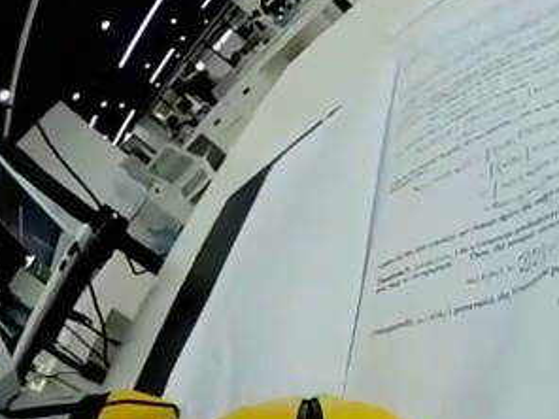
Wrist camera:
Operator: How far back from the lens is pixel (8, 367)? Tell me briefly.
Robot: The camera sees pixel (8, 367) at a depth of 22 centimetres.
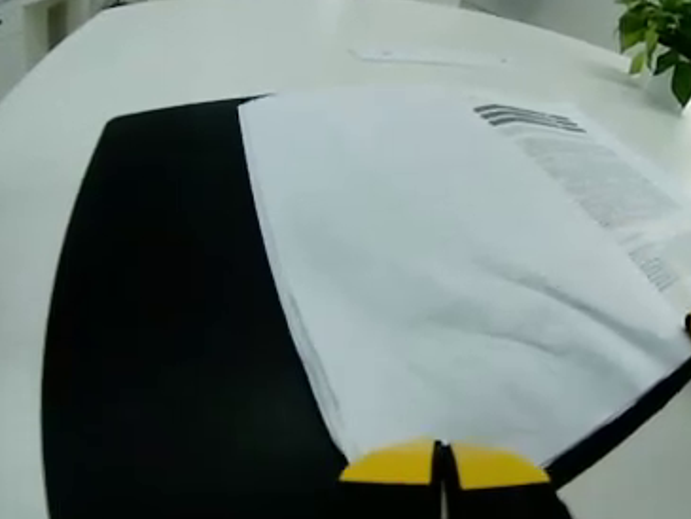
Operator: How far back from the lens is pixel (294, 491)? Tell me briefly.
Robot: The camera sees pixel (294, 491) at a depth of 11 centimetres.
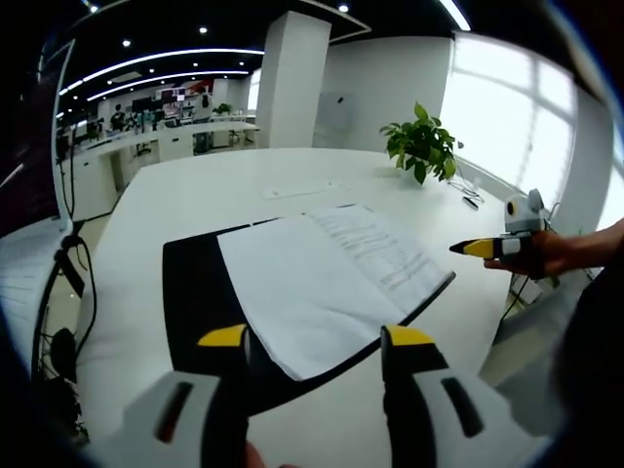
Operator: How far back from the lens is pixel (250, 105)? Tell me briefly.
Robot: The camera sees pixel (250, 105) at a depth of 567 centimetres.
